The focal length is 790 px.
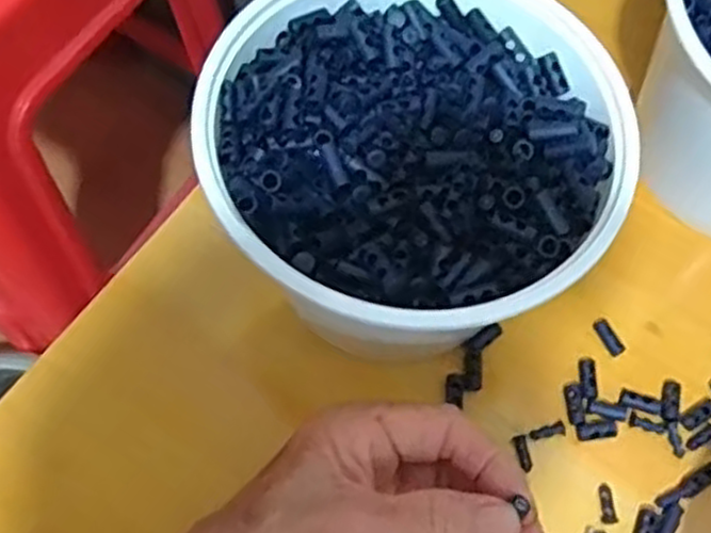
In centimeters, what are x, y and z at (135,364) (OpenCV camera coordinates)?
(-10.2, 4.5, 36.9)

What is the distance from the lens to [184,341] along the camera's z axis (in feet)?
1.238

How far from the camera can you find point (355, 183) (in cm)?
29.9

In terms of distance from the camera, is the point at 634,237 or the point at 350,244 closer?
the point at 350,244

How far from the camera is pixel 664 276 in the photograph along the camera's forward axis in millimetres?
403

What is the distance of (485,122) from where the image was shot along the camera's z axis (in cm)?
31.5

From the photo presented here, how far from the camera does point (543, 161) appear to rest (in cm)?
29.8

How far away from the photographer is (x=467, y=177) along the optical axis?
0.296m

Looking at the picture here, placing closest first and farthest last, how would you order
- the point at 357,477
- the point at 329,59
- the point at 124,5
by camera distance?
1. the point at 357,477
2. the point at 329,59
3. the point at 124,5

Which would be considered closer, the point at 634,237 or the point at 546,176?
the point at 546,176

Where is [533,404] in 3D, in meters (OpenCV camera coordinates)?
(0.085, 0.066, 0.372)

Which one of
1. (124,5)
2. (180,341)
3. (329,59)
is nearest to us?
(329,59)

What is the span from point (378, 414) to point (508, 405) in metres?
0.106

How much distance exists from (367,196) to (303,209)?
0.083 feet

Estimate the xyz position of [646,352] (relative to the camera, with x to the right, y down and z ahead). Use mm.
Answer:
(143, 42, 384)

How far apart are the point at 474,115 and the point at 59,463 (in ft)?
0.772

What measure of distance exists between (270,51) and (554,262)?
0.472 feet

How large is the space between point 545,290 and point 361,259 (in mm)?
67

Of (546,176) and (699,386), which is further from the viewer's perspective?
(699,386)

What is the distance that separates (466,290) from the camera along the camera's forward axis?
0.926ft

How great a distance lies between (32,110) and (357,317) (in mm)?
399

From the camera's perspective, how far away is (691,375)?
14.98 inches

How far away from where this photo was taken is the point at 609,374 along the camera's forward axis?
379mm
